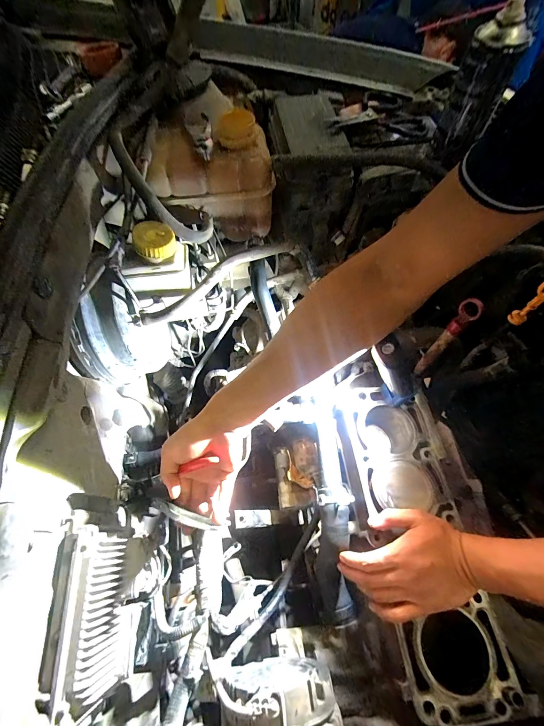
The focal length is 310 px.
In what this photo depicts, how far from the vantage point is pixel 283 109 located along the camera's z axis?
1.842 feet

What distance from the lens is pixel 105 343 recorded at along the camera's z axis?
0.435 meters

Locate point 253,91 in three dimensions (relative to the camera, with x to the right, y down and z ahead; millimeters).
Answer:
(-37, -511, 615)

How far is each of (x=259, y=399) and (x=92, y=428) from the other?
233 mm

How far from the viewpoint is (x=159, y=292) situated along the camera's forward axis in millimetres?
441

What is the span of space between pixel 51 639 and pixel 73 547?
0.270ft

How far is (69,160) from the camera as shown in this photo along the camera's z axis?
0.318 m

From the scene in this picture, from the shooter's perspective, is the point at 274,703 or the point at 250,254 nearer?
the point at 274,703

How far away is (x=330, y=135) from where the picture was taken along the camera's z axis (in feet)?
1.676

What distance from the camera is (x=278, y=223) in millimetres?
539

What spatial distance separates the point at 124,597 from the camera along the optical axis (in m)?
0.373

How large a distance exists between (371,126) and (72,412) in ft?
2.276

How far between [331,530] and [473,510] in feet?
2.772

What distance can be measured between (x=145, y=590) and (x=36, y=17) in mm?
913

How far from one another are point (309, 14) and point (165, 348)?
2.307 metres

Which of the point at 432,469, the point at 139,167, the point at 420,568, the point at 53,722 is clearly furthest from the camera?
the point at 432,469

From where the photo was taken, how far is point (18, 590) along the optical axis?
30.1 cm

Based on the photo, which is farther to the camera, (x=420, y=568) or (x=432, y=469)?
(x=432, y=469)

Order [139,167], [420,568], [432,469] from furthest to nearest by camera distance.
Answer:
[432,469] > [139,167] > [420,568]

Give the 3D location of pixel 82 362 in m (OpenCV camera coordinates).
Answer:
(-0.269, 0.000, 0.428)

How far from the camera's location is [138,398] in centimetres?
67.2

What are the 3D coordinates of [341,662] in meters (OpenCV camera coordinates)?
(0.092, 0.404, 0.403)

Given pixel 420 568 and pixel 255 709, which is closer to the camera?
pixel 255 709
